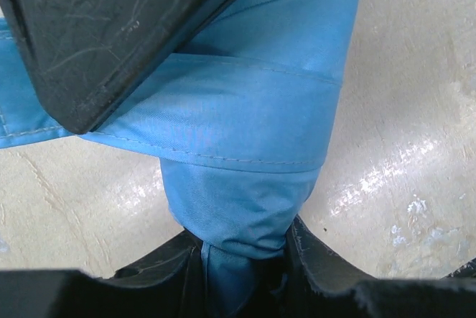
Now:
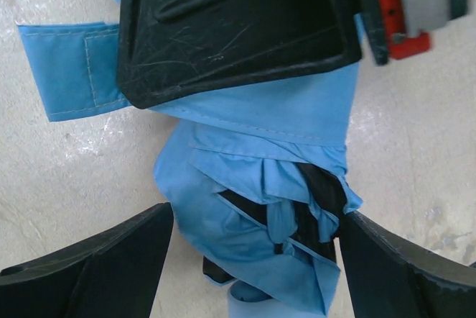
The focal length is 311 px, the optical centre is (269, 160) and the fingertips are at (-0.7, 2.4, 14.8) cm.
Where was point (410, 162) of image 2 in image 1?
[384, 156]
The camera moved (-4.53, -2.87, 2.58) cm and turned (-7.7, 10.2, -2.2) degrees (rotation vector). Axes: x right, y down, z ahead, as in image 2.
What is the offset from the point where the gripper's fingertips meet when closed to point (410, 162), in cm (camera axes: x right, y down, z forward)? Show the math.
Match in image 1: (384, 156)
Lens distortion: small
Without the rotation = (384, 156) rotated by (7.7, -10.2, 2.2) degrees = (326, 118)
Disparity in x = 326 − 410 = -84 px
Pixels from centre = 326 − 269 = 57 px
Depth = (focal length × move right − pixels from centre × move ahead) ÷ disparity = (311 × (-4.53) − 57 × 2.58) ÷ (-84) = (-1408.83 − 147.06) ÷ (-84) = -1555.89 ÷ (-84) = 18.5 cm
Right of the camera = (x − centre x) × depth ÷ focal length = (410 − 269) × 18.5 ÷ 311 = 8.4 cm
Down from the camera = (y − centre y) × depth ÷ focal length = (162 − 160) × 18.5 ÷ 311 = 0.1 cm
Offset = (right, down, depth) − fingertips = (8.4, 0.1, 18.5) − (-0.7, 2.4, 14.8) = (9.1, -2.3, 3.7) cm
Between the fingers? no
